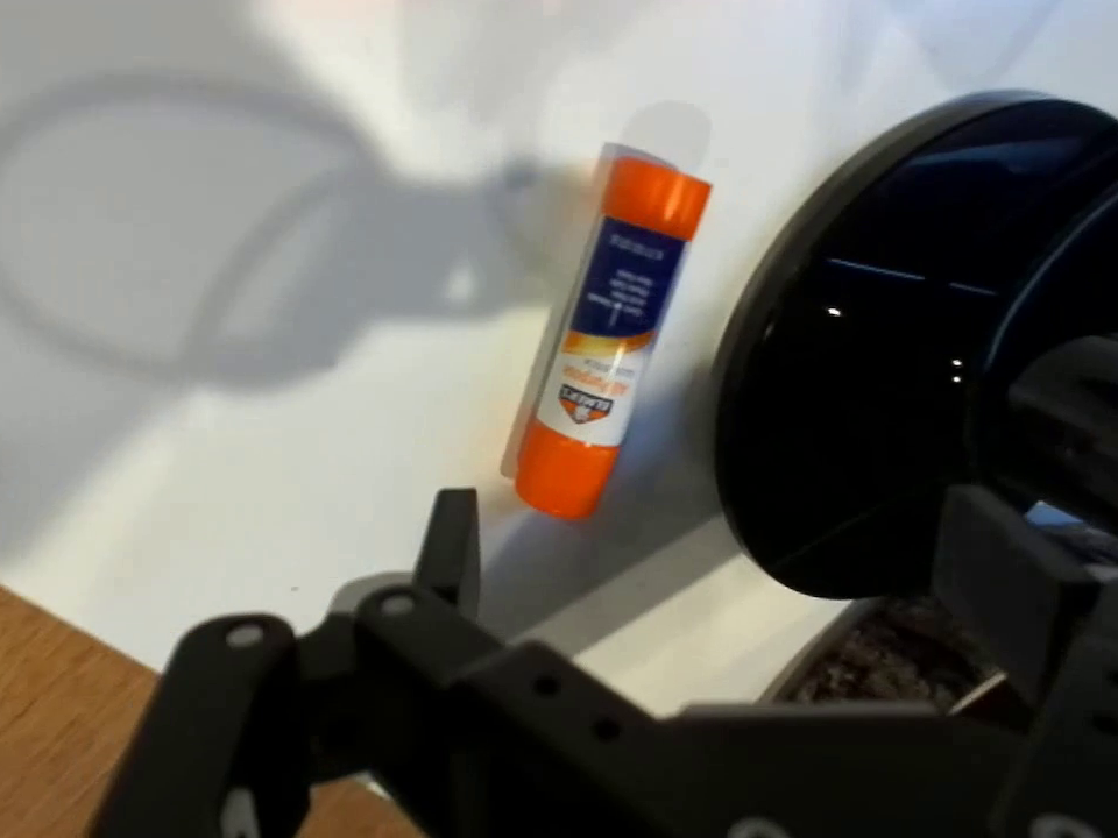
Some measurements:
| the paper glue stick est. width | 24 millimetres. |
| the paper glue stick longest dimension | 104 millimetres. |
